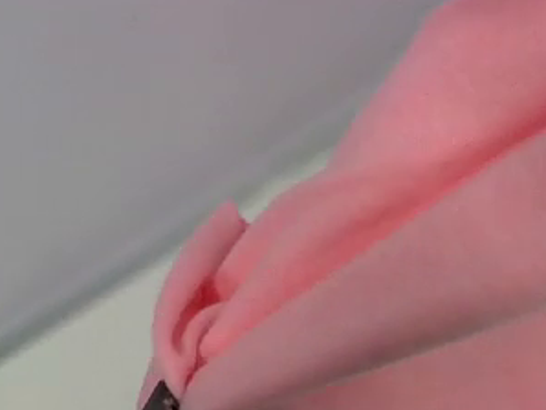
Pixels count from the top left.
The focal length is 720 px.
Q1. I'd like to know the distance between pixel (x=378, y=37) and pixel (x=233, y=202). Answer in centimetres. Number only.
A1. 17.0

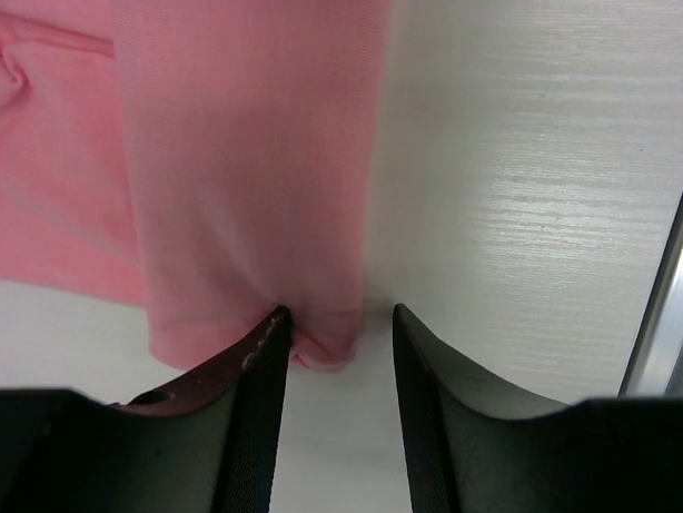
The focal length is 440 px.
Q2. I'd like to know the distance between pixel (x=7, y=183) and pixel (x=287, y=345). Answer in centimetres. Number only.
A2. 11.9

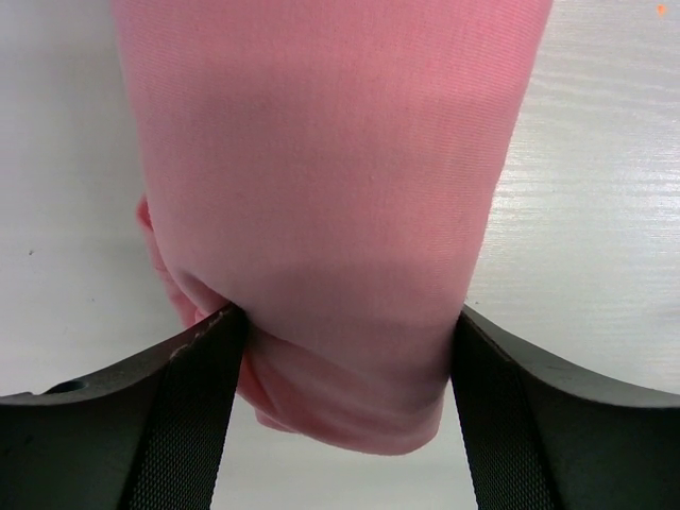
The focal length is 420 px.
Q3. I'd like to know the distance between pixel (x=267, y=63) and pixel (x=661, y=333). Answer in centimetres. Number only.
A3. 19.0

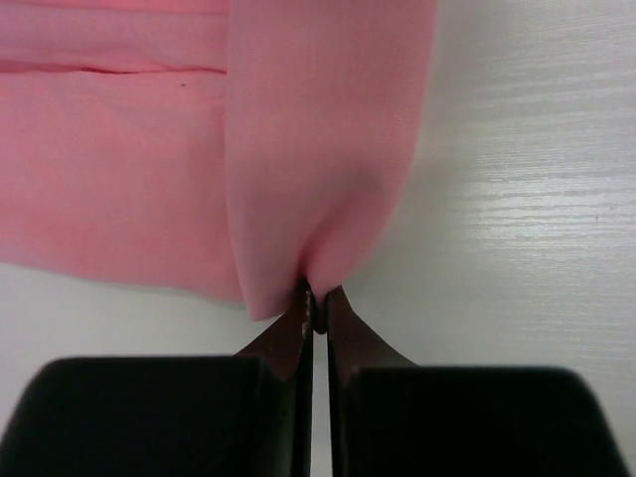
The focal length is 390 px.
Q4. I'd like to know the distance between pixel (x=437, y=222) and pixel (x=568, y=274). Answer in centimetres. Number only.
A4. 4.7

